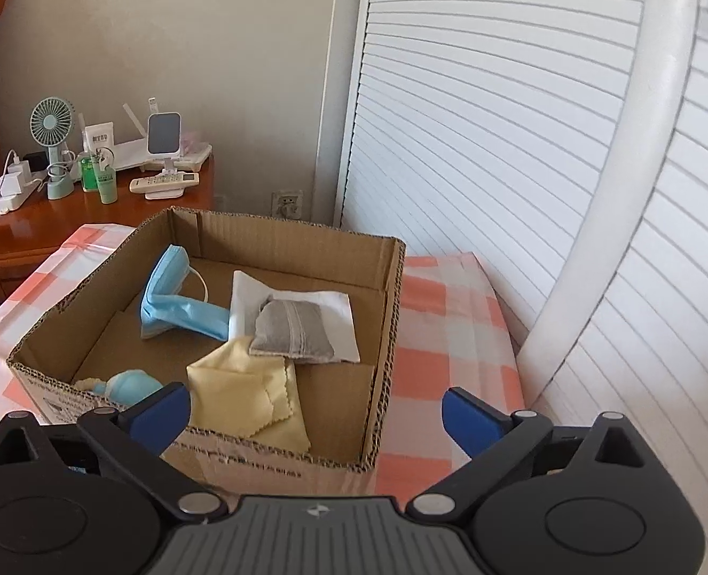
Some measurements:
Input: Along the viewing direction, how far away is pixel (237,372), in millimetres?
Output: 280 millimetres
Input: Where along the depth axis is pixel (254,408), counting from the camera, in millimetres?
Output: 269 millimetres
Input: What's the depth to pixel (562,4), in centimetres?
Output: 29.1 centimetres
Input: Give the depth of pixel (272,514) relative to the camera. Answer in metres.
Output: 0.051 metres
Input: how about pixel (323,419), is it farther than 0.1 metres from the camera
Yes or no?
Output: yes
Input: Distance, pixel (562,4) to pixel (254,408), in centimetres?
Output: 47.9 centimetres
